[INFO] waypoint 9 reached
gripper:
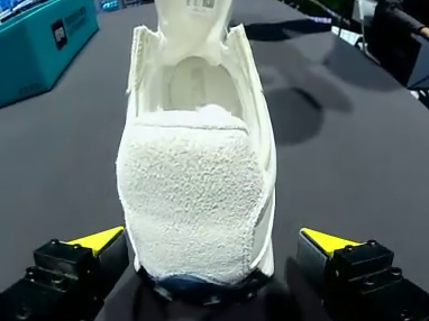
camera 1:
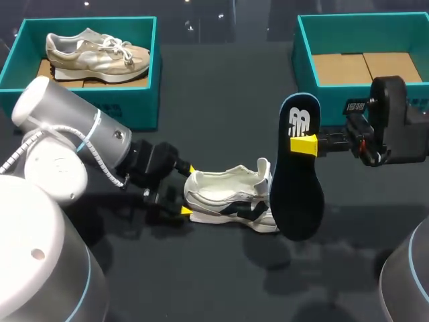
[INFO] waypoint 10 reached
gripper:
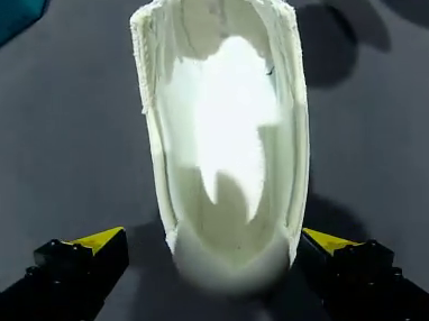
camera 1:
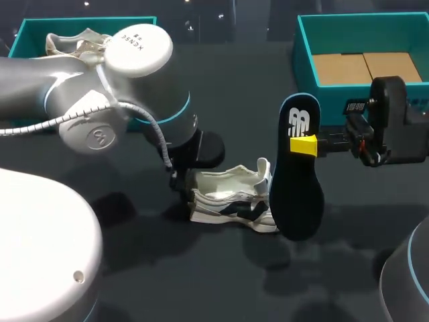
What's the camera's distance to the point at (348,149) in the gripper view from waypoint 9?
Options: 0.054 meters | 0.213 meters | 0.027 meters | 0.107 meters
0.213 meters
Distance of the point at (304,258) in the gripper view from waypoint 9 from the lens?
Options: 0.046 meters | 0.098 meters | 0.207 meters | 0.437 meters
0.098 meters
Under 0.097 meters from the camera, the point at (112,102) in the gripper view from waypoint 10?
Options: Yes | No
No
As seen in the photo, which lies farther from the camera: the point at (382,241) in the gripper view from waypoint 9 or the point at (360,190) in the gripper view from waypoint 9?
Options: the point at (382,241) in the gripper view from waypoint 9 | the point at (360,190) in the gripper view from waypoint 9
the point at (360,190) in the gripper view from waypoint 9
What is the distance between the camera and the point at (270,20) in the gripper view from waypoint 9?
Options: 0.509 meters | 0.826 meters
0.509 meters
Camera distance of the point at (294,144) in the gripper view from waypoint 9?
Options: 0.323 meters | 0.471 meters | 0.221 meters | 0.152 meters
0.221 meters
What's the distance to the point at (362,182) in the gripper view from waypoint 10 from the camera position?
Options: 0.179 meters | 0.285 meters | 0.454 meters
0.179 meters
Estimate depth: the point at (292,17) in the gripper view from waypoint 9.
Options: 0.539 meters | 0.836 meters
0.539 meters
